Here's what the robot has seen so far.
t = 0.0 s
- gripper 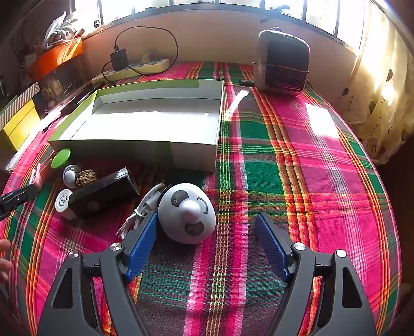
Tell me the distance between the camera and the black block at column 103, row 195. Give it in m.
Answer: about 0.111 meters
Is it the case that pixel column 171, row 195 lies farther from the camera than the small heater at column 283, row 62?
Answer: no
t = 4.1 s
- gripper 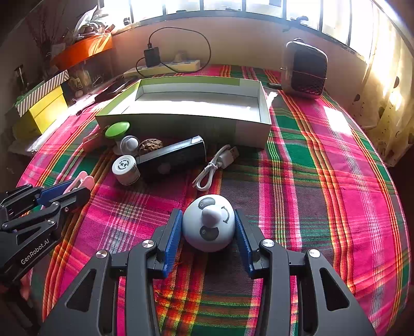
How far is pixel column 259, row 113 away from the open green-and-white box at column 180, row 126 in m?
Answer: about 0.128 meters
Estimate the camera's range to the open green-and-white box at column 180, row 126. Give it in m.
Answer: about 0.177 meters
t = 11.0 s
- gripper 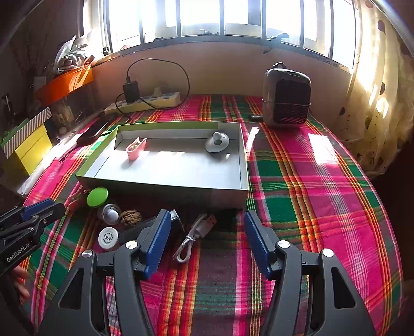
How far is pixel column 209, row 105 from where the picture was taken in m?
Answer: about 0.427 meters
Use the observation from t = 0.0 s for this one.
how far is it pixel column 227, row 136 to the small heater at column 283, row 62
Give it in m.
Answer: about 0.196 meters
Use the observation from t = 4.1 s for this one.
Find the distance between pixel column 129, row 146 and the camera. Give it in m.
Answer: about 0.153 meters
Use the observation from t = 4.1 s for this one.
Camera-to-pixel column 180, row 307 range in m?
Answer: about 0.082 meters
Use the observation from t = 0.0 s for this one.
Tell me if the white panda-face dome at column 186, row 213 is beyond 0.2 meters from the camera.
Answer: no
